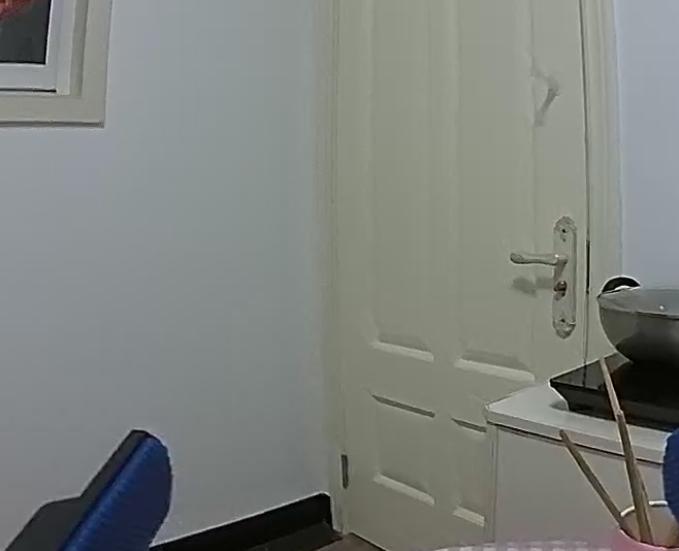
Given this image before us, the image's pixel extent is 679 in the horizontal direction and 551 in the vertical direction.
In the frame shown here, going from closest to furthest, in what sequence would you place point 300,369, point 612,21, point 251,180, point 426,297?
point 612,21 → point 426,297 → point 251,180 → point 300,369

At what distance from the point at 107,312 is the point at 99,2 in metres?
0.813

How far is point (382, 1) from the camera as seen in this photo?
1.678m

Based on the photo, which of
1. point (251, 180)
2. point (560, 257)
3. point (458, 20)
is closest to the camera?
point (560, 257)

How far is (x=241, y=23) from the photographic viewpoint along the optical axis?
1.759 metres

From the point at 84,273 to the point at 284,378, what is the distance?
2.280ft

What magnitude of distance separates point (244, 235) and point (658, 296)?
1202 millimetres

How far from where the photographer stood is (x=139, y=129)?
161.6 centimetres

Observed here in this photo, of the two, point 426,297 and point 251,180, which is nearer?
point 426,297

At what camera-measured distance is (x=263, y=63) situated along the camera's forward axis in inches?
71.44

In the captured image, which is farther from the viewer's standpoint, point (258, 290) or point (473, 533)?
point (258, 290)

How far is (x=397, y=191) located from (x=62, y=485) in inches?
47.48

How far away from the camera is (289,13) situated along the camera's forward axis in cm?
184.6

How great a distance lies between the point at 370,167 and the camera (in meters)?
1.768

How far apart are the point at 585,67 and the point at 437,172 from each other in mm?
483

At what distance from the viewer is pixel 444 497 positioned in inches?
64.80

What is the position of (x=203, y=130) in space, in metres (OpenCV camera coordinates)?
(-0.383, -0.399, 1.726)

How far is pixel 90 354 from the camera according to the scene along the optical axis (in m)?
1.575

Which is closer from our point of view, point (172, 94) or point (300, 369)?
point (172, 94)

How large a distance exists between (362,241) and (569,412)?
106.6 cm

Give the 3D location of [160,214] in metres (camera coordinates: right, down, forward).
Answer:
(-0.483, -0.161, 1.669)

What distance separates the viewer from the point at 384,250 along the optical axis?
175.3 centimetres

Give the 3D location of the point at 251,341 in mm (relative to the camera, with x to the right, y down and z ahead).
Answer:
(-260, 191, 1859)
